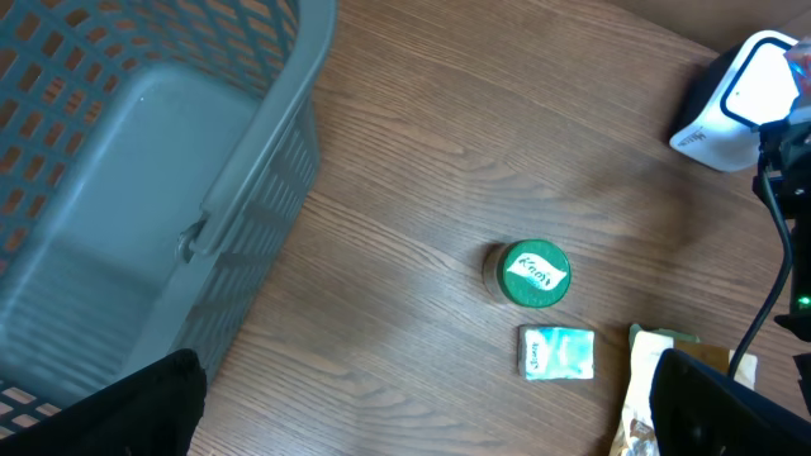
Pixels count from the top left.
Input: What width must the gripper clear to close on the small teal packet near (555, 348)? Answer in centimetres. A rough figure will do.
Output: 5 cm
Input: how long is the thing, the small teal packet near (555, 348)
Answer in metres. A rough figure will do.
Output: That's around 0.08 m.
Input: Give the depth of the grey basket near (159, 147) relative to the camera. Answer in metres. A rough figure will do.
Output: Somewhere near 0.44 m.
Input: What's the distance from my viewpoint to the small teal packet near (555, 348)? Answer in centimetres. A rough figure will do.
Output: It's roughly 44 cm from the lens.
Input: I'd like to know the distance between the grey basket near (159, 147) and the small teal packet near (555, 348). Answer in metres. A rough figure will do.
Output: approx 0.48 m
